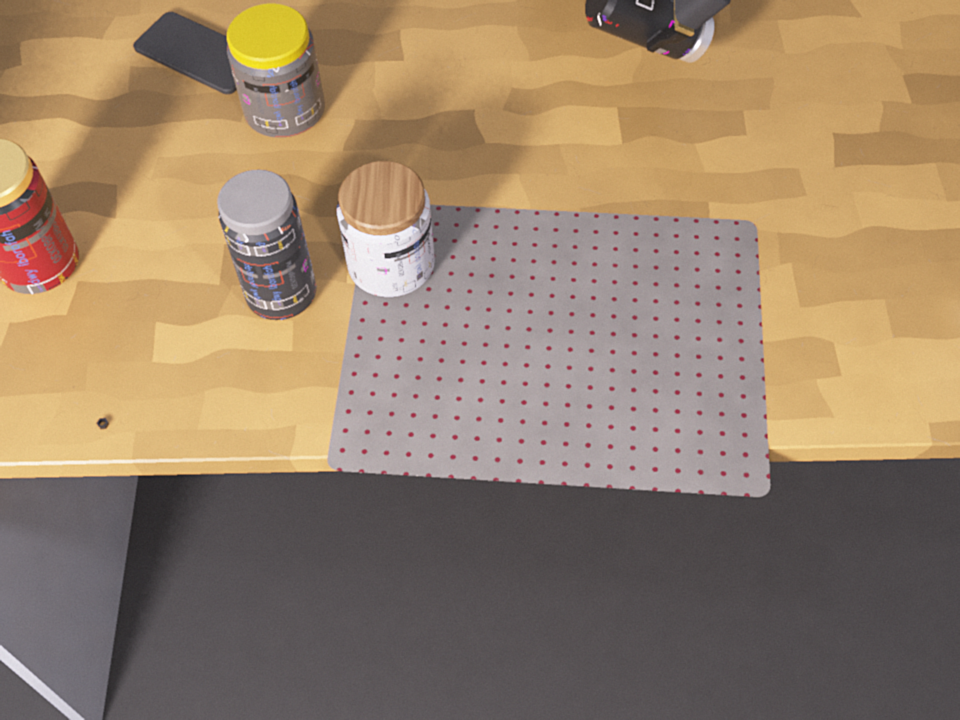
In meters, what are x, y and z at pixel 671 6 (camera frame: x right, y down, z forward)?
(0.197, -0.364, 1.245)

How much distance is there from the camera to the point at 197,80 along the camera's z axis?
4.421 feet

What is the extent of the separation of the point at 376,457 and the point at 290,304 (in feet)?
0.58

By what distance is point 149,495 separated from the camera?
209.2 centimetres

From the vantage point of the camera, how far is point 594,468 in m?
1.09

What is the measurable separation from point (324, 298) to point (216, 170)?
20.8 centimetres

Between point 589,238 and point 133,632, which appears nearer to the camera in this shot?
point 589,238

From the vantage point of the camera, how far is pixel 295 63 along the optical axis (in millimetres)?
1225

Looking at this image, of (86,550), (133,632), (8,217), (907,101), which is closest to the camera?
(8,217)

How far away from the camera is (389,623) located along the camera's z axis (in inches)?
77.34

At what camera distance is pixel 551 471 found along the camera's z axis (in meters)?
1.09

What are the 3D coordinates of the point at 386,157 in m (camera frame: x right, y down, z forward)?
(-0.100, -0.216, 1.288)

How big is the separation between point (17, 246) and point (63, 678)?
2.737ft

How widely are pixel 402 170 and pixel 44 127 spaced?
0.45 m

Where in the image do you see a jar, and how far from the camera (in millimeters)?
[275, 70], 1219 millimeters

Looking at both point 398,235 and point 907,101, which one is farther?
point 907,101

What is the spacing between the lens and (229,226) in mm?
1066

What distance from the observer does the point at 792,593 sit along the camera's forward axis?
1977mm
